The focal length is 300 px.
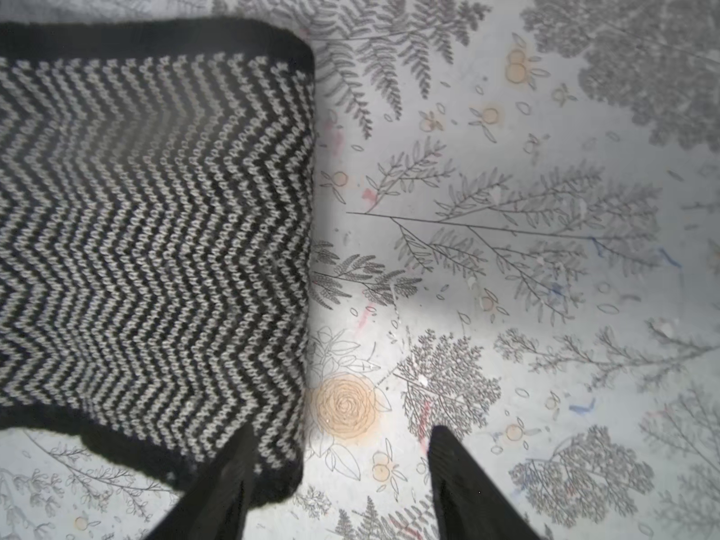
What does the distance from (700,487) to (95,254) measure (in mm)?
363

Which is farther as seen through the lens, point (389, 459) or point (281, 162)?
point (389, 459)

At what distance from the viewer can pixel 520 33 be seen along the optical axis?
0.168 meters

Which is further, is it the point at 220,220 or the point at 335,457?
the point at 335,457

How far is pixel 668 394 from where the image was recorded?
0.178 metres

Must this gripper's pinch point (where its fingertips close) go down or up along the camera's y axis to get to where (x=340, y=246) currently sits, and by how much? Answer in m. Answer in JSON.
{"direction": "up", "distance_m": 0.063}

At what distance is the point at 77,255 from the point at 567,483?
12.22 inches

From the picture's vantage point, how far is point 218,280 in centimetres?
16.4

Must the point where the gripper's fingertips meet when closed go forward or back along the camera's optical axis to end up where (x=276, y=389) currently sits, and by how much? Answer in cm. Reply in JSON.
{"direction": "forward", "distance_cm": 7.2}

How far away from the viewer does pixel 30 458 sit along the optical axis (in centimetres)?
19.6

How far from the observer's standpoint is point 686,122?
169 millimetres

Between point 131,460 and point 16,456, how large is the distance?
0.327 ft

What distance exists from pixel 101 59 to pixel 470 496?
0.798ft

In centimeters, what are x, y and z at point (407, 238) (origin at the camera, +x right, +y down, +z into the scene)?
(2.7, -1.7, 17.7)

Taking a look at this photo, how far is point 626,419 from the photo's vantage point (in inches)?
7.06

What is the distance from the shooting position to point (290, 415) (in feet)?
0.555

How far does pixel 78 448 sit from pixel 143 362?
0.092 metres

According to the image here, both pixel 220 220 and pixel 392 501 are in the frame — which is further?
pixel 392 501

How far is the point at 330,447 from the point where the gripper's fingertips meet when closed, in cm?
10.6

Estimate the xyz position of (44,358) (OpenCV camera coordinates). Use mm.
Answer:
(-194, 51, 173)

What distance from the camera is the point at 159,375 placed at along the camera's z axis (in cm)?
16.9

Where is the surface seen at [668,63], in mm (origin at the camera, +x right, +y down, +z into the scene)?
(159, -100, 167)

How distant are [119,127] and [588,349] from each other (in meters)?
0.287

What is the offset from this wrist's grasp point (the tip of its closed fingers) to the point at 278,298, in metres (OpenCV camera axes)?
(-0.040, -0.036, 0.071)

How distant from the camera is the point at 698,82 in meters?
0.167
